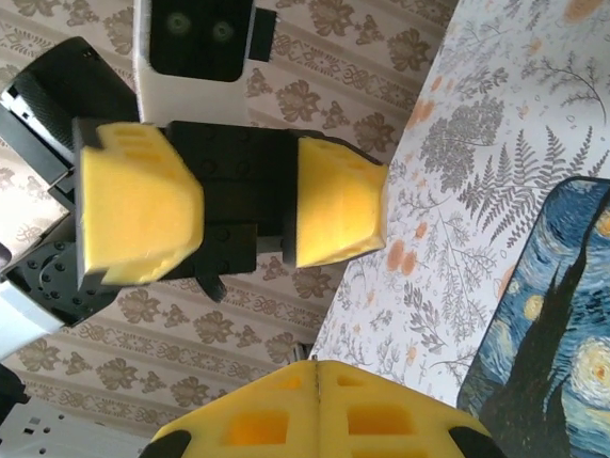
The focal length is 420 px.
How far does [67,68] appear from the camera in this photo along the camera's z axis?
0.214 m

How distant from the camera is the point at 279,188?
201 millimetres

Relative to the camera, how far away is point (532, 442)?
15.8 centimetres

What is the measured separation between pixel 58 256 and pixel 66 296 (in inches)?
1.15

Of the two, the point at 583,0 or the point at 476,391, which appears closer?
the point at 476,391

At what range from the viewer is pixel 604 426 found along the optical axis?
0.135 metres

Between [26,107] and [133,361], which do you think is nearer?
[26,107]

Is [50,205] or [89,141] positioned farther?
[50,205]

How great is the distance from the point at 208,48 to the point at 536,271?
0.173 meters

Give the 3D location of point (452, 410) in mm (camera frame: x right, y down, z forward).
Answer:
(24, 30, 68)

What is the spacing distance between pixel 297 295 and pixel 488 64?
0.485m

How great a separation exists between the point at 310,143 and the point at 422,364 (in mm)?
275

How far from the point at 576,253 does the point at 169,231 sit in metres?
0.157

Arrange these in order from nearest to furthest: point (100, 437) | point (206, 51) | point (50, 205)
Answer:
point (206, 51), point (100, 437), point (50, 205)

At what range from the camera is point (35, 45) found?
0.603 meters

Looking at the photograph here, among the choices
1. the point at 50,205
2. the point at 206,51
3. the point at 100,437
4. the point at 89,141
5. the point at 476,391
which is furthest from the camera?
the point at 50,205

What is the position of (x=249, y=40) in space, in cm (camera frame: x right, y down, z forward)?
(-2.4, -8.2, 18.0)

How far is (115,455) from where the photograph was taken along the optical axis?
408 millimetres

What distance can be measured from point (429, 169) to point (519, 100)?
142 millimetres

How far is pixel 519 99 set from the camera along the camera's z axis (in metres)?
0.361

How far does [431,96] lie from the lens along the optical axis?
1.811 ft

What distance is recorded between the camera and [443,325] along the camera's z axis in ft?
1.198

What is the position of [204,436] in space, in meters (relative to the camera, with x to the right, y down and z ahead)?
(-0.015, 0.031, 0.063)
